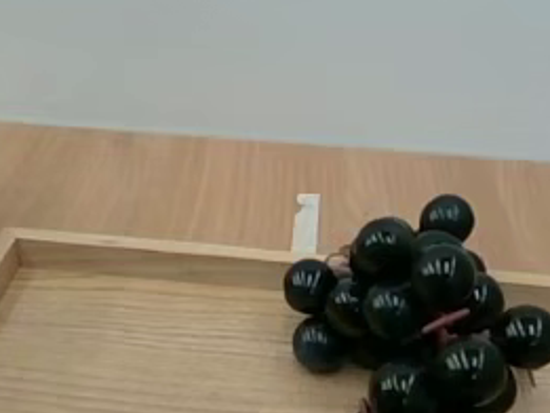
Measured from the camera, the farther of pixel (93, 173) and pixel (201, 331) is pixel (93, 173).
Of pixel (171, 247) and pixel (237, 230), the more distant from the viewpoint is pixel (237, 230).
Measured from the camera, pixel (239, 306) is thirty-four centimetres away.
The camera is separated from pixel (192, 279) by thirty-five centimetres.
The image puts pixel (148, 24) at a depth of forty-six centimetres.
distance from pixel (192, 279) to pixel (237, 230) is roughly six centimetres
